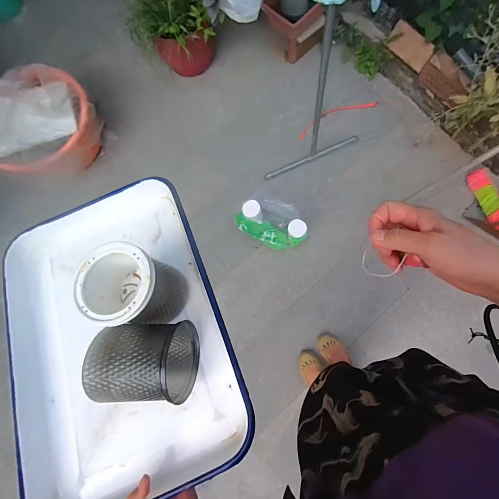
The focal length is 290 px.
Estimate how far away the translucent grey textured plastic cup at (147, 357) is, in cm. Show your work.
Endpoints: (83, 362), (199, 362)
Physical size: about 15.5 cm
Apparent size = 199 - 83 = 116 px
Distance from the camera = focal length * physical size / apparent size = 290 * 15.5 / 116 = 38.8 cm
